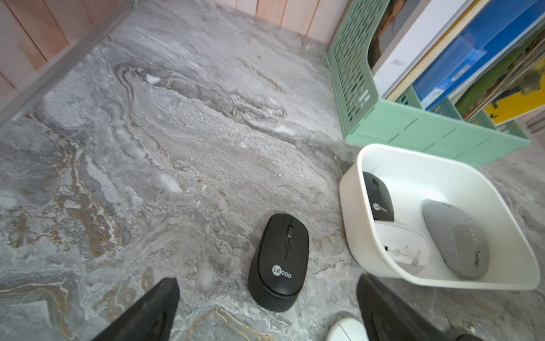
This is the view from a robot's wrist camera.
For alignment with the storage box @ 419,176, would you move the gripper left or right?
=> right
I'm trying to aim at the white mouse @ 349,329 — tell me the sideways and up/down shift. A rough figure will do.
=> 8 centimetres to the right, 13 centimetres down
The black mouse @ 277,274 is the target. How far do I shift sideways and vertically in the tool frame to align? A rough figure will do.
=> 1 centimetre to the right, 8 centimetres down
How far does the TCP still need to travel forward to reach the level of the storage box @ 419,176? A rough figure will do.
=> 22 centimetres
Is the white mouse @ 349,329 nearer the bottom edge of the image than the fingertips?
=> yes
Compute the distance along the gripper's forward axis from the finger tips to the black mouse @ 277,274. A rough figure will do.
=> 6 centimetres
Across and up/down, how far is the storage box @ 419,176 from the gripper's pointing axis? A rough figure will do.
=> 25 centimetres to the right, 6 centimetres down
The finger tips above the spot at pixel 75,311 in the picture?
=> yes
